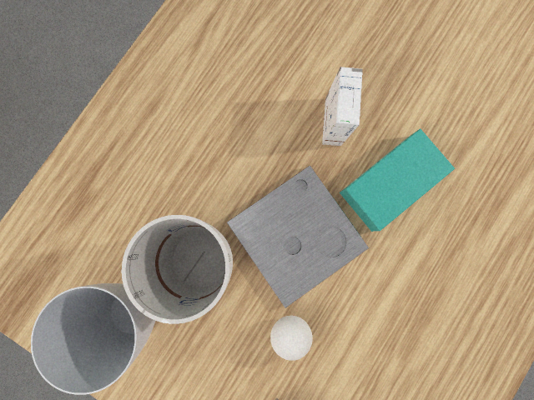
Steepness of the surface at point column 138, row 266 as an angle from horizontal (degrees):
88
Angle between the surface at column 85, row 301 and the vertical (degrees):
9
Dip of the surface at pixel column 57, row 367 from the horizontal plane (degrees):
86
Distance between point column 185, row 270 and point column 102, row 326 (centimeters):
9
